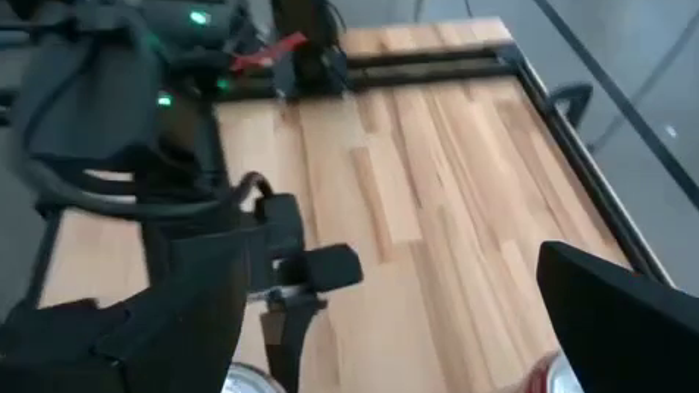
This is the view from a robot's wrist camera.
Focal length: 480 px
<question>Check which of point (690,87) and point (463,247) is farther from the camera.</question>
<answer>Point (690,87).</answer>
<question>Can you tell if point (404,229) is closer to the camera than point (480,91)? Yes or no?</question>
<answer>Yes.</answer>
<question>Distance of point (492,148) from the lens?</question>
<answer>73.1cm.</answer>
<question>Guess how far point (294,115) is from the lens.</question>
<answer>76.8cm.</answer>
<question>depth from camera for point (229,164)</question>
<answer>70.1cm.</answer>
